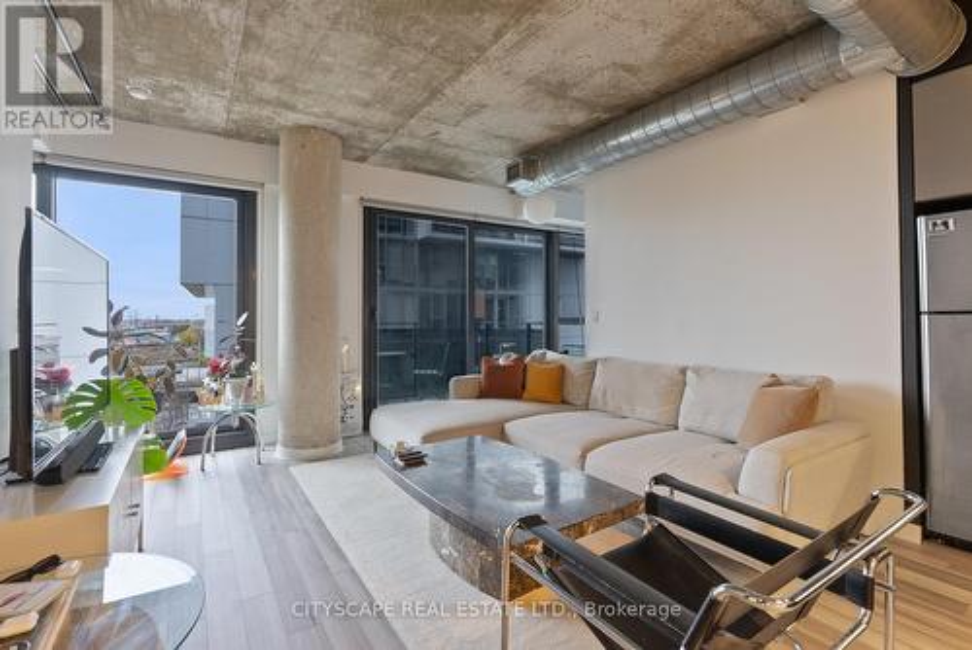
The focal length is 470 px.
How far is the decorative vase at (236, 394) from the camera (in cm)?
367.4
